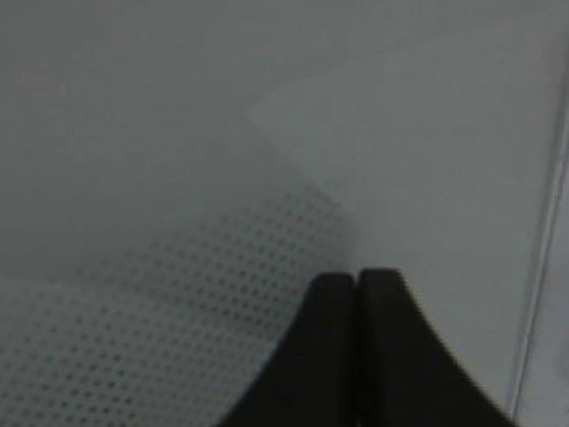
Q: How far back from the lens is the spot at (x=123, y=246)? A rough figure will do.
A: 10 centimeters
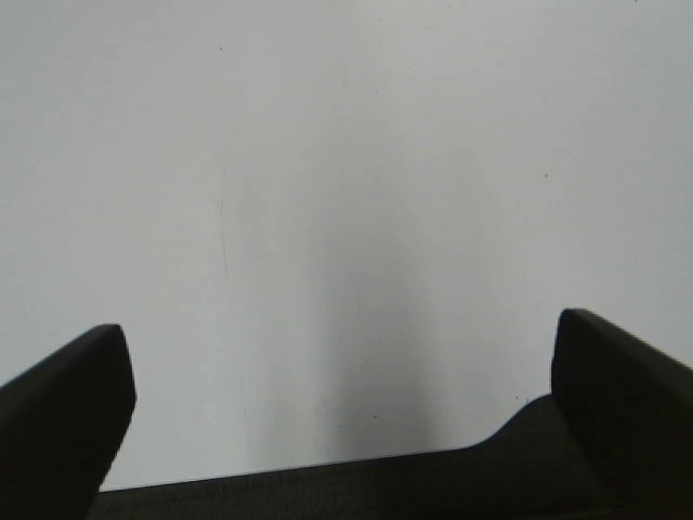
Q: How far back from the lens is the spot at (x=109, y=91)? A rough figure will do.
A: 38 centimeters
